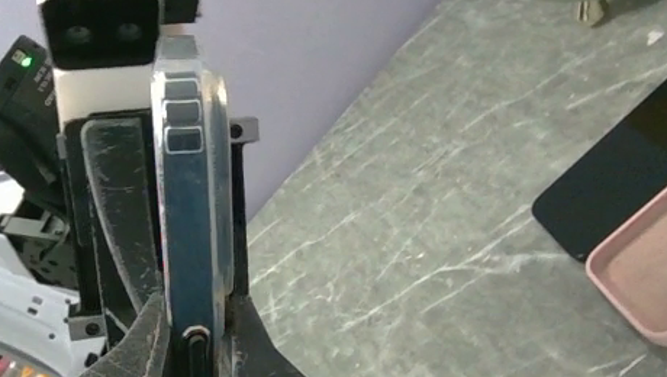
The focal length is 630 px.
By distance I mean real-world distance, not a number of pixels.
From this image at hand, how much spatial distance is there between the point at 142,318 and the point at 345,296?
1.500 ft

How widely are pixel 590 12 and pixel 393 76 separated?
0.253m

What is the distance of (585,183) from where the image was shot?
434mm

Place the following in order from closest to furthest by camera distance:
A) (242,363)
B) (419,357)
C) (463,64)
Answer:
(242,363) < (419,357) < (463,64)

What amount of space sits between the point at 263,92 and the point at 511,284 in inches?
17.18

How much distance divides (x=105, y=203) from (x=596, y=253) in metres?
0.290

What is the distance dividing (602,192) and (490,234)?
8.6 centimetres

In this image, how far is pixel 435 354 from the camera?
0.448 meters

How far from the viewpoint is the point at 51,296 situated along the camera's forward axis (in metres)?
0.485

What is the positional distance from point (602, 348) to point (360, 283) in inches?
9.21

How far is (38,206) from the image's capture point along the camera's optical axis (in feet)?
1.168

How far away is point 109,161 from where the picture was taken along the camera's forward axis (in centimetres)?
22.1

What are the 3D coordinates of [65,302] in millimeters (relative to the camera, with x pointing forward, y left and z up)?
(488, 220, -93)

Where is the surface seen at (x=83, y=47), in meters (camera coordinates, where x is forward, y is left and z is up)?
(0.230, 0.095, 0.054)

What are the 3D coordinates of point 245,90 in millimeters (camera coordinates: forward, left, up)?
(771, 109, 119)

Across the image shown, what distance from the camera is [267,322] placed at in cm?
64.2

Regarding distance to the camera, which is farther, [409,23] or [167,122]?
[409,23]

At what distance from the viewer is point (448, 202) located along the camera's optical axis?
0.539 metres

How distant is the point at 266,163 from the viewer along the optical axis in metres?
0.811

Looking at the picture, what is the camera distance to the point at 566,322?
39.0 cm

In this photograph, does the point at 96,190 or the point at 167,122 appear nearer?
the point at 167,122

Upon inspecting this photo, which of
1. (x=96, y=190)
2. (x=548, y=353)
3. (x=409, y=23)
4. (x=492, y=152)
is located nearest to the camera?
(x=96, y=190)

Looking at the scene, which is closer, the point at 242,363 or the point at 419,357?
the point at 242,363
